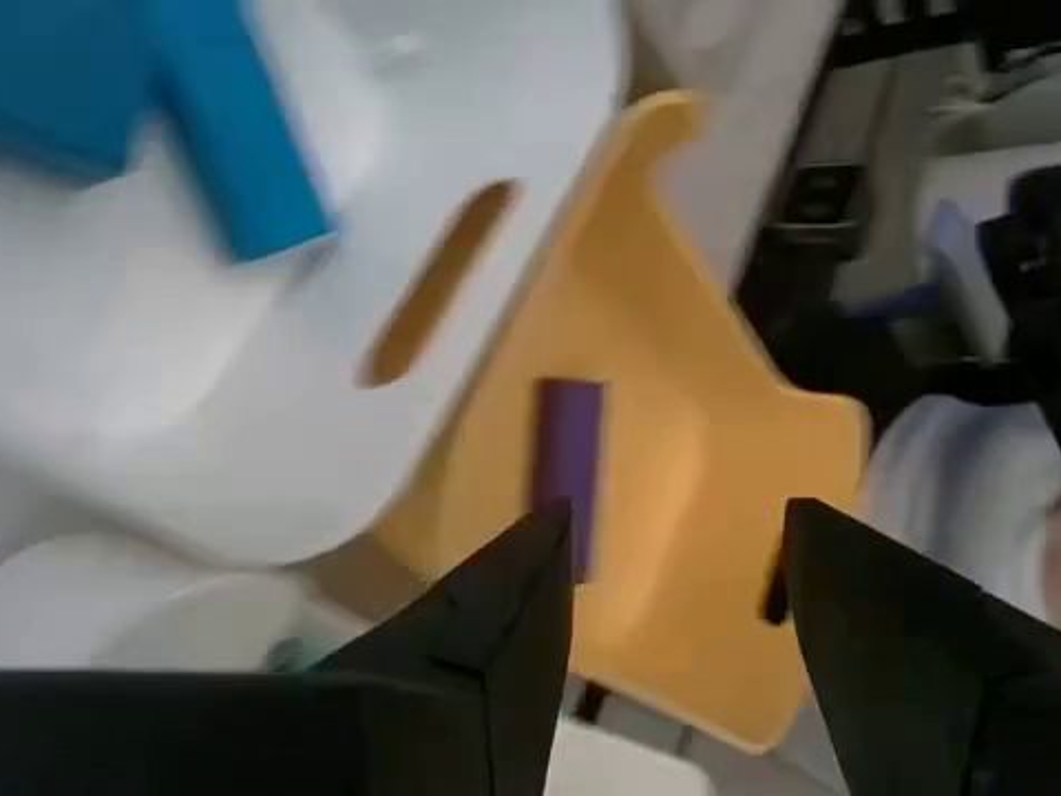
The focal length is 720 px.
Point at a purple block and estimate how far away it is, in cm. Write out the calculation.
Position in the image: (569, 399)
Opposite edges: (531, 477), (595, 481)
Size in pixels = sqrt((595 - 531)^2 + (481 - 477)^2) = 64 px
True size ≈ 2.2 cm
Depth = focal length * true size / size in pixels = 720 * 2.2 / 64 = 24.8 cm
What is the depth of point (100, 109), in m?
0.119
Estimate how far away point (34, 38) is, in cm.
11.1
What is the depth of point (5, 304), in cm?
13.6
